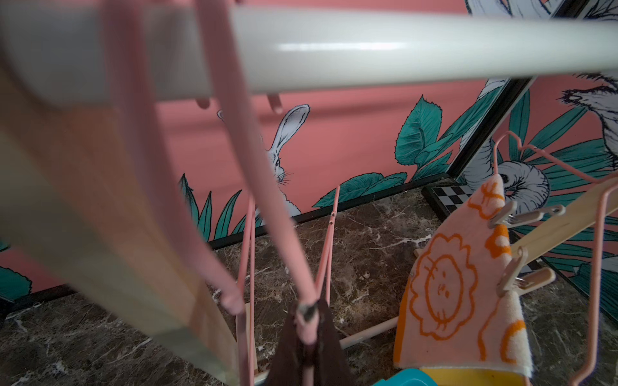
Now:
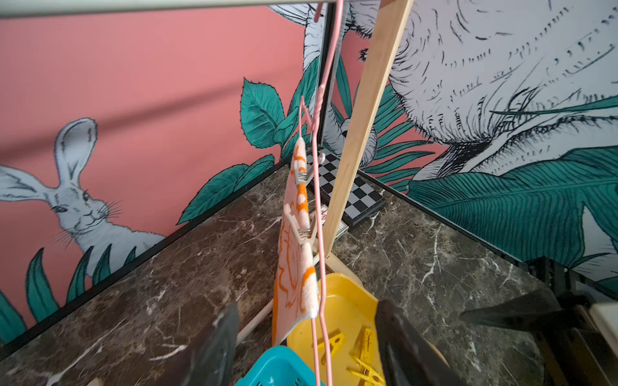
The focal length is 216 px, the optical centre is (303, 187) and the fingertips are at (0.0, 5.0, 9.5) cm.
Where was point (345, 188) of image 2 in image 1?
[545, 246]
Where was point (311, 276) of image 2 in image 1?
[522, 330]
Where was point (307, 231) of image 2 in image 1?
[515, 279]
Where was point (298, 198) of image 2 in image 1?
[497, 239]
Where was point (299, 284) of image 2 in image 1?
[494, 330]
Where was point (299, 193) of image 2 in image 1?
[499, 234]
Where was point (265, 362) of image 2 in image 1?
[405, 379]
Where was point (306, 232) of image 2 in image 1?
[515, 279]
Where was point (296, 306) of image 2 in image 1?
[479, 350]
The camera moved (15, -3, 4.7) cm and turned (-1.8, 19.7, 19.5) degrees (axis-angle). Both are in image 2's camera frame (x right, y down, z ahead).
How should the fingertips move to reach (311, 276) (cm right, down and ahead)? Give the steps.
In image 1: (522, 330)
Lens distortion: small
Corrected for the turn = (522, 330) rotated by (1.8, -19.7, -19.5) degrees = (429, 238)
Parallax in x = 429 − 311 = 118 px
Pixels from centre = 429 − 303 = 126 px
Depth = (focal length × move right − pixels from centre × move ahead) / parallax = (216 × 15 − 126 × 4.7) / 118 = (3240 − 592.2) / 118 = 2647.8 / 118 = 22.4 cm
Right of the camera ≈ 0.8 cm
Down from the camera ≈ 8.7 cm
From the fingertips = (right, down, depth) − fingertips = (0.8, 8.7, 22.4) − (0.0, 5.0, 9.5) = (0.8, 3.7, 12.9) cm
If I closed now, would that point be between the fingertips? no
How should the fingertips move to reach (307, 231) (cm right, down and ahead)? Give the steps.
In image 1: (515, 279)
Lens distortion: small
Corrected for the turn = (515, 279) rotated by (1.8, -19.7, -19.5) degrees = (415, 204)
Parallax in x = 415 − 307 = 108 px
Pixels from centre = 415 − 303 = 112 px
Depth = (focal length × move right − pixels from centre × move ahead) / parallax = (216 × 15 − 112 × 4.7) / 108 = (3240 − 526.4) / 108 = 2713.6 / 108 = 25.1 cm
Right of the camera ≈ 0.4 cm
Down from the camera ≈ 4.8 cm
From the fingertips = (right, down, depth) − fingertips = (0.4, 4.8, 25.1) − (0.0, 5.0, 9.5) = (0.4, -0.2, 15.6) cm
If I closed now, would that point be between the fingertips? no
